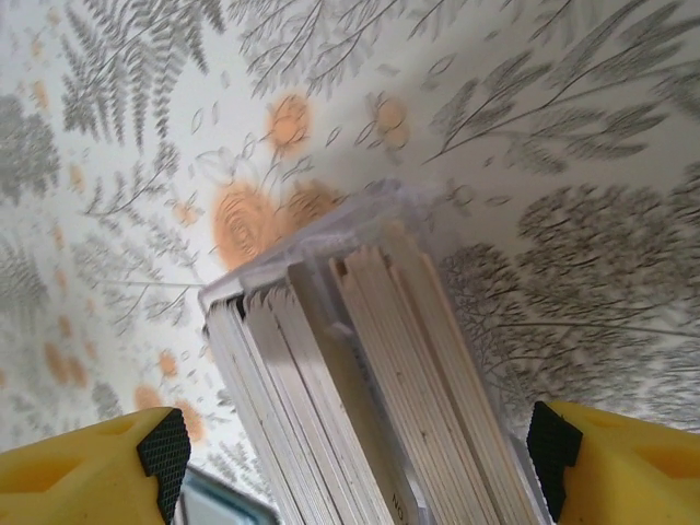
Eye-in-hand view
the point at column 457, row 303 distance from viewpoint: 5.7 inches
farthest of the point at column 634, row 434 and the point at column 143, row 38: The point at column 143, row 38
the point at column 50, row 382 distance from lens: 15.3 inches
